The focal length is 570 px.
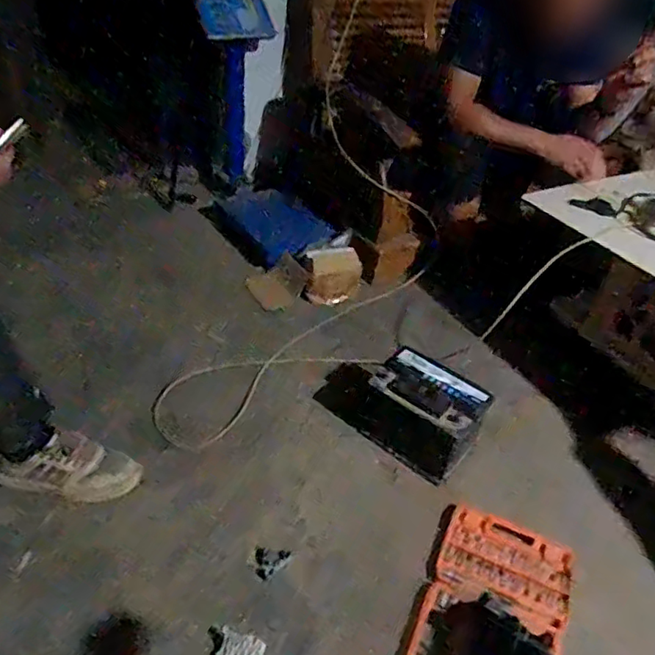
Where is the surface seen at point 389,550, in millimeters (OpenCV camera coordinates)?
(125, 450, 1137)

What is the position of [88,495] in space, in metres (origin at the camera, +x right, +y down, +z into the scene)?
(-0.488, 0.343, 1.159)

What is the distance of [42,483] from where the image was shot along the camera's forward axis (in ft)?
3.814

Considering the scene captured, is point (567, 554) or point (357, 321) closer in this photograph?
point (567, 554)

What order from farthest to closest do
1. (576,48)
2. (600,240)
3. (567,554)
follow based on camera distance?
(576,48) → (600,240) → (567,554)

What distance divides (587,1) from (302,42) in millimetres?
838

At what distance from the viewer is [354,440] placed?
1.360 m

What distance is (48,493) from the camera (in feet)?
3.816

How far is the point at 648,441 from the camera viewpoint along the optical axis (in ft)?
4.961

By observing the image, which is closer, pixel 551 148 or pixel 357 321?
pixel 551 148

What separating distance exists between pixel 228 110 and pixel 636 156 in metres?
1.564

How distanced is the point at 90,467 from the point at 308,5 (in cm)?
146.1

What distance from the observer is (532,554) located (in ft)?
3.731

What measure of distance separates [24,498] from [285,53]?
1.540 m

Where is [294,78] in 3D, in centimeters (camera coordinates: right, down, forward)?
(-11.1, -84.2, 194.7)

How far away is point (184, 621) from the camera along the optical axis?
0.993 m

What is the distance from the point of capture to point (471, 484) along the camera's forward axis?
1.281m

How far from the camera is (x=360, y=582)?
3.561 ft

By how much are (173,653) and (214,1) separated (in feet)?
5.415

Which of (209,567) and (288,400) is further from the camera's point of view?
(288,400)

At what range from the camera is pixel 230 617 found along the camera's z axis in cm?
100.2

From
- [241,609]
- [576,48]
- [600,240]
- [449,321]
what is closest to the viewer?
[241,609]

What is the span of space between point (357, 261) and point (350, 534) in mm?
897
